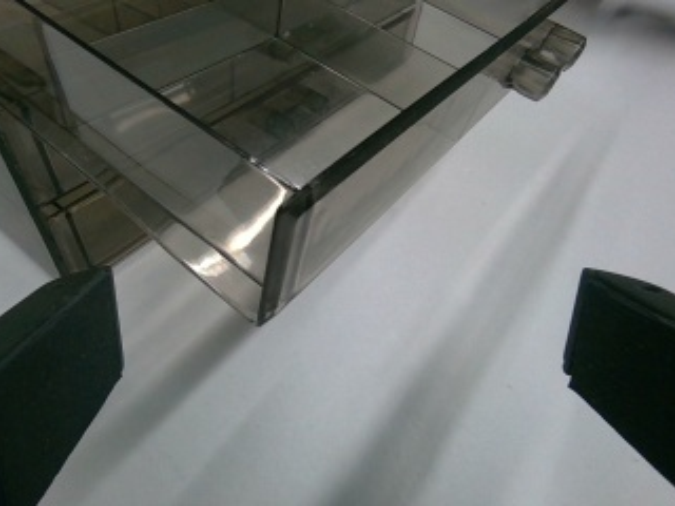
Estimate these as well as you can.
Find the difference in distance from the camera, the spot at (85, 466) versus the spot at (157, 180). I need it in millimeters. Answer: 33
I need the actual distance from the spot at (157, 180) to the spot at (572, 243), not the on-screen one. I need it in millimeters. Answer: 187
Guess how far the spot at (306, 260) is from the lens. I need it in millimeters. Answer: 78
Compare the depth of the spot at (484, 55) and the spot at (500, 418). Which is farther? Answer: spot at (500, 418)
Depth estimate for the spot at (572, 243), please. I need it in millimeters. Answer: 211
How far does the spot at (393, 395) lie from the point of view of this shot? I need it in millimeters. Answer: 150
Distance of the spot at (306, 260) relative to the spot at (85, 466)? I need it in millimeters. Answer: 97
